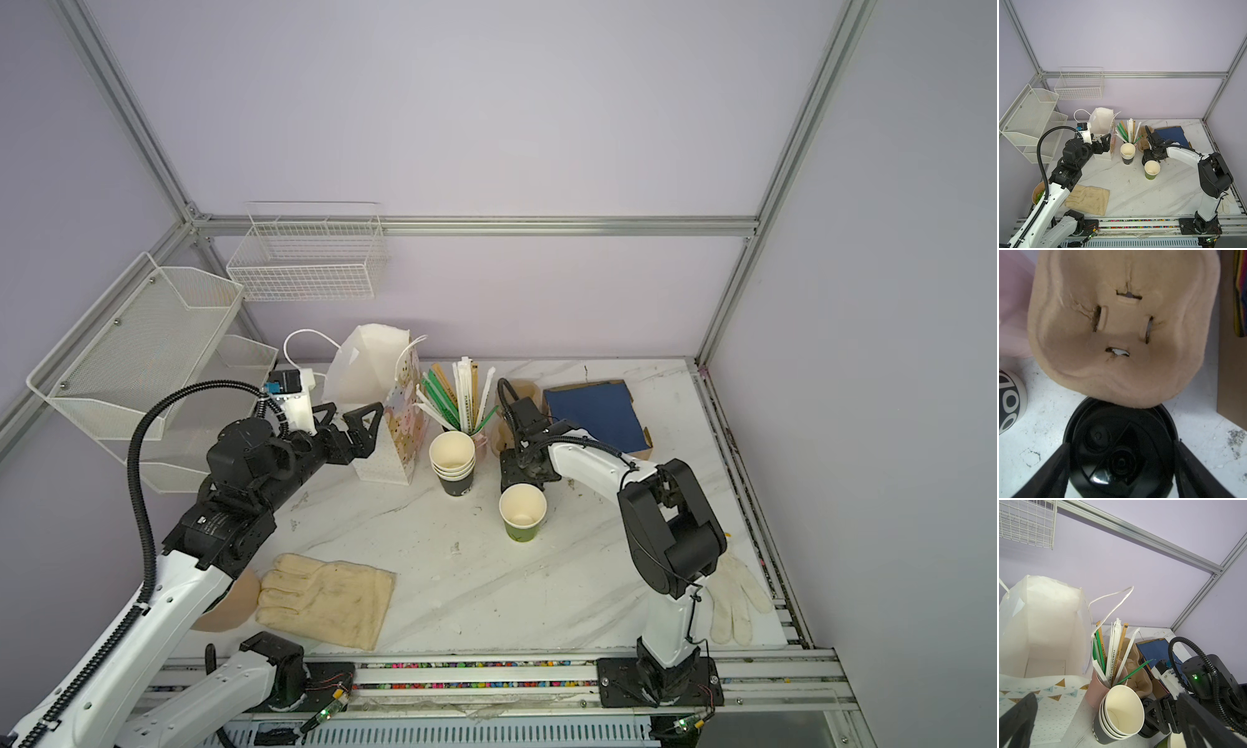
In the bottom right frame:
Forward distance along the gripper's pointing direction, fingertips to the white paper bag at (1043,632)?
approx. 26.3 cm
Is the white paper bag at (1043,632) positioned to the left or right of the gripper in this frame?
left
